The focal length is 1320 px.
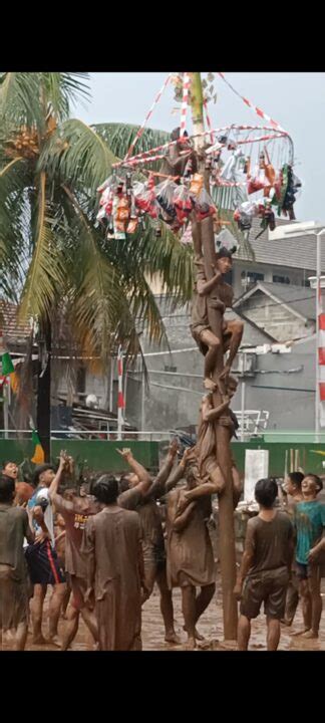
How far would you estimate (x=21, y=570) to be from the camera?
10.1 meters

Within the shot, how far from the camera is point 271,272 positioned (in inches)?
1474

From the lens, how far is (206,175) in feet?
37.2

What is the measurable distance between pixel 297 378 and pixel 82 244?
17.1m

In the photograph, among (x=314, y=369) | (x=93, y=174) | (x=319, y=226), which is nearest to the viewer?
(x=93, y=174)

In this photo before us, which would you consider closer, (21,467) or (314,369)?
(21,467)

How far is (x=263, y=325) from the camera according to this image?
35.2 metres

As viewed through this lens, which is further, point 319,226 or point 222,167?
point 319,226

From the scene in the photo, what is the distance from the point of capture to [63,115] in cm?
1711

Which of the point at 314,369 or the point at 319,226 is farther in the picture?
the point at 314,369

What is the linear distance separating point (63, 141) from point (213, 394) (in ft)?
21.2

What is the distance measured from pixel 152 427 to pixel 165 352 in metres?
1.96

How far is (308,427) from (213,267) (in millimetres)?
22305

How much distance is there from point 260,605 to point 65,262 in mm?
8227

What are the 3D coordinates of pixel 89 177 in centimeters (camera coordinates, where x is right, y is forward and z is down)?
(-94, 1694, -237)

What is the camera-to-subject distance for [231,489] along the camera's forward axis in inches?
452

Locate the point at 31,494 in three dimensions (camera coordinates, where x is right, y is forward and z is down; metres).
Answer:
(-1.34, 13.47, 1.36)

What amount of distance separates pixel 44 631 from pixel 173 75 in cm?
542

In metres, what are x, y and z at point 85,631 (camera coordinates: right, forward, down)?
(-0.75, 12.87, 2.63)

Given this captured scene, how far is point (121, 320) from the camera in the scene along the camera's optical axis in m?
17.3

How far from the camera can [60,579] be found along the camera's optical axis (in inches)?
469

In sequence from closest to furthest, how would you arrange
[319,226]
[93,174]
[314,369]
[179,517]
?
[179,517]
[93,174]
[319,226]
[314,369]

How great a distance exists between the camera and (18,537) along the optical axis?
10.0 m
